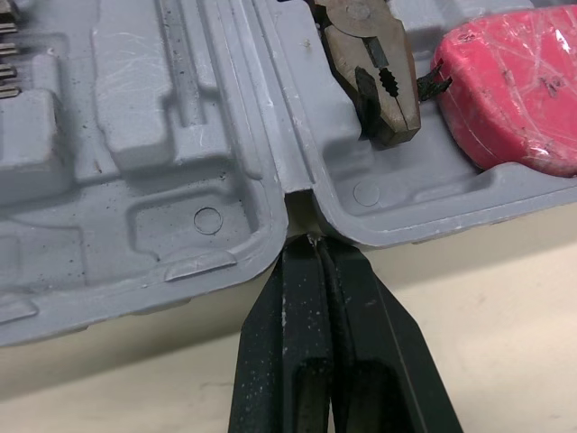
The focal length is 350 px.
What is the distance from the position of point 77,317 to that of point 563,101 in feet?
0.459

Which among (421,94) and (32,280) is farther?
(421,94)

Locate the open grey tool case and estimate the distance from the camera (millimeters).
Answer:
(172, 136), 94 millimeters

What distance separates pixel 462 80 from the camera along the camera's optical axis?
0.343 feet

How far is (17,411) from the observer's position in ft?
0.284

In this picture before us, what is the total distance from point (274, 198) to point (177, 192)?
3.3cm

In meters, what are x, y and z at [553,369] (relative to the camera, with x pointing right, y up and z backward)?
(0.079, -0.045, -0.105)

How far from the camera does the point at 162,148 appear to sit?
0.094 metres

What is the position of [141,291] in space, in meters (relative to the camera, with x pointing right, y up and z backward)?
(-0.032, -0.015, -0.075)

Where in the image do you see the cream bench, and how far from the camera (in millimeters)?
(505, 298), 110 millimeters

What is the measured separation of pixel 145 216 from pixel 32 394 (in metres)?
0.053

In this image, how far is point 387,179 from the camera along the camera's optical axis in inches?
4.24

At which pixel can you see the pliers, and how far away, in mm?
[374,68], 105 mm

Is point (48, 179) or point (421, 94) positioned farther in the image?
point (421, 94)

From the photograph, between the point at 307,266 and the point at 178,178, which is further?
the point at 178,178

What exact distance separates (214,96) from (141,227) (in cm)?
4.2

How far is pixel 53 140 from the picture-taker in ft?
0.297

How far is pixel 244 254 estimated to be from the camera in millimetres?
80

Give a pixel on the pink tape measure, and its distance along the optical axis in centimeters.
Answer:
(509, 90), 10.2 centimeters

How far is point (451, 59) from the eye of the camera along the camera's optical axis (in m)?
0.107

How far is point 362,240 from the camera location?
8.3 cm
